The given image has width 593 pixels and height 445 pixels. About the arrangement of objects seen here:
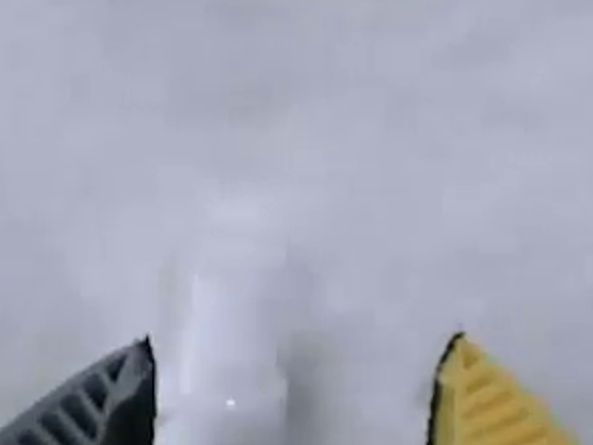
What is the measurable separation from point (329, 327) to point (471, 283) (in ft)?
0.089

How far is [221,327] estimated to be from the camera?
0.168m

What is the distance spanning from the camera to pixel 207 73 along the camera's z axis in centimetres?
15.2

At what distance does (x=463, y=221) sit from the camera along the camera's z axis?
0.531 ft

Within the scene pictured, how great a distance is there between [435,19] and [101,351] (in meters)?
0.086

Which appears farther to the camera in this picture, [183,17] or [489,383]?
[183,17]

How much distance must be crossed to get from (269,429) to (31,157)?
69 millimetres

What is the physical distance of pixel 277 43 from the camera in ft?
0.493

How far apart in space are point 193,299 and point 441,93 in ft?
0.190

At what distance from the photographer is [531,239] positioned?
163 millimetres

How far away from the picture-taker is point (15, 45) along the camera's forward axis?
0.150m

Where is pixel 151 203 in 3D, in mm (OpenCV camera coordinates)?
(-26, -3, 160)

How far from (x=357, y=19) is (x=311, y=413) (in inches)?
3.00

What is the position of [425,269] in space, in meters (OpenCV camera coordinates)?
(0.023, 0.009, 0.165)

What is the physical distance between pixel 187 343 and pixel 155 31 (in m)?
0.059

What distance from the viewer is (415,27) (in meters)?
0.149

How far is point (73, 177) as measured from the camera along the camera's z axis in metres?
0.158

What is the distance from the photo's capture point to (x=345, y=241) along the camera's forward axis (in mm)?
163

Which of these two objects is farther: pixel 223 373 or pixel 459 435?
pixel 223 373

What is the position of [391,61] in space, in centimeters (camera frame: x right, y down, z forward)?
(1.6, -2.7, 15.1)

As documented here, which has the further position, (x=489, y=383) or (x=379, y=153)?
(x=379, y=153)
